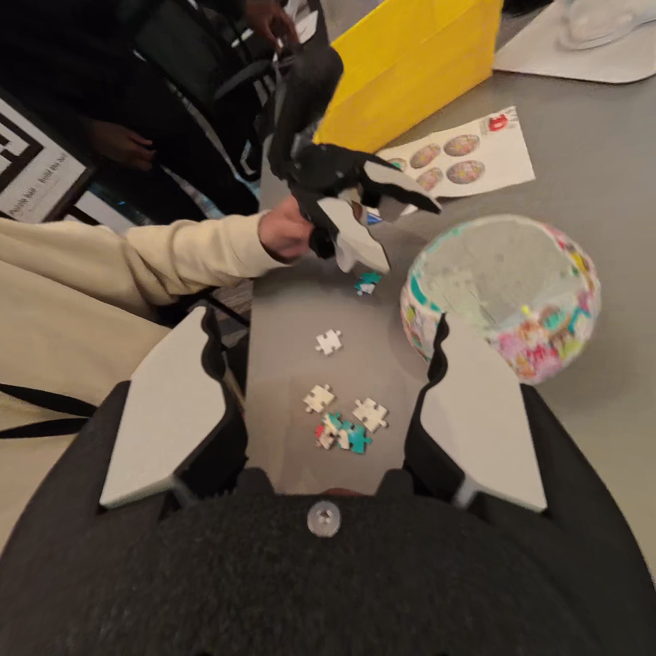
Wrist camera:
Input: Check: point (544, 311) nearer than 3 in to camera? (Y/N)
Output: N
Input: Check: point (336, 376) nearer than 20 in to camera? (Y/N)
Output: Y
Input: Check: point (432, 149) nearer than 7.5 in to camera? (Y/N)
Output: N
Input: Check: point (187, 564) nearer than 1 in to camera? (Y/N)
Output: N
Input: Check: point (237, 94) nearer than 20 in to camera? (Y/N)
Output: N
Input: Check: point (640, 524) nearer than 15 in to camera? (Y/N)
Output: Y
